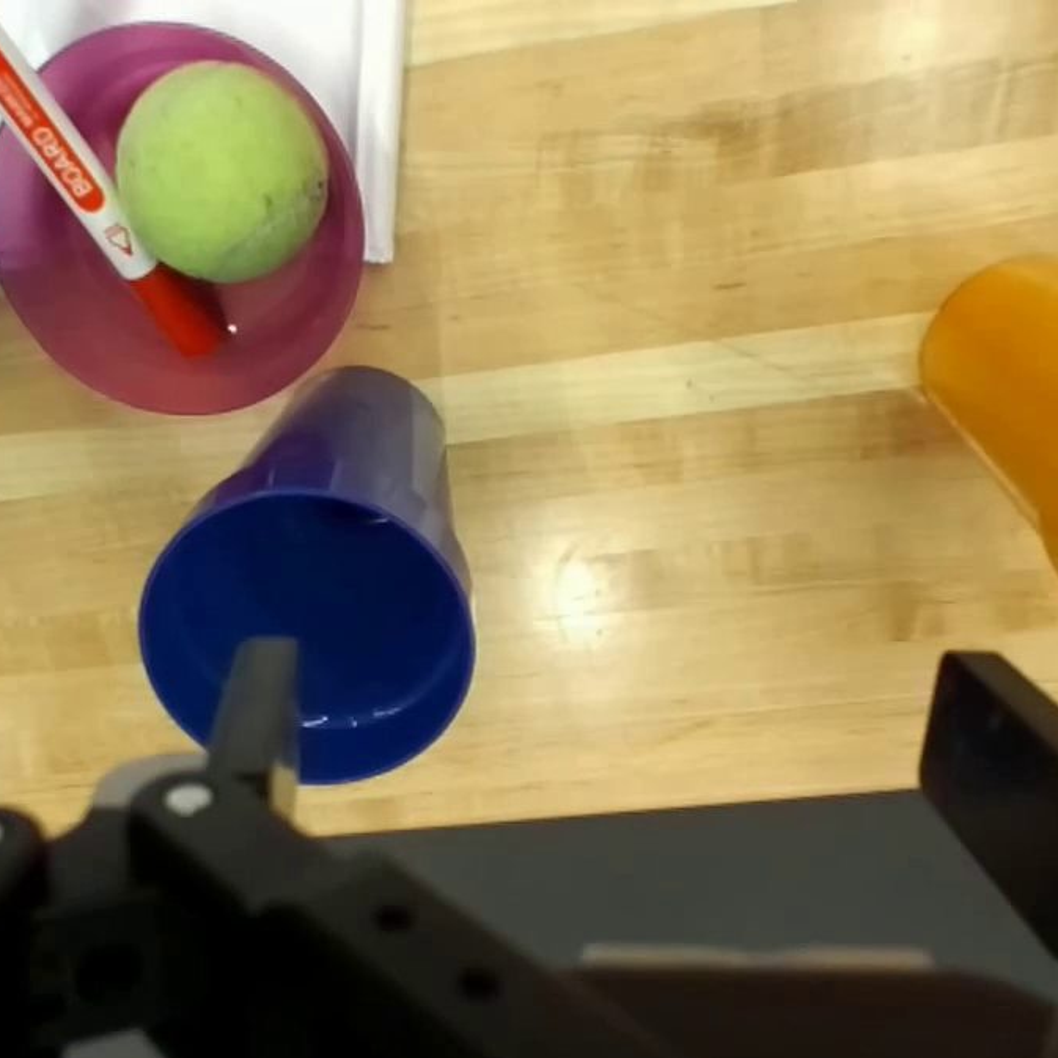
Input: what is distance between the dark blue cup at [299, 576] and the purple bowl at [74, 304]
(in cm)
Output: ~12 cm
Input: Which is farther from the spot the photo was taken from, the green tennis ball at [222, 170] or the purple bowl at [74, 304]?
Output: the purple bowl
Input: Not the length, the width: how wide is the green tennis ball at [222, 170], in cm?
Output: ~6 cm
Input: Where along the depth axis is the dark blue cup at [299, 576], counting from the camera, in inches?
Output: ~14 in
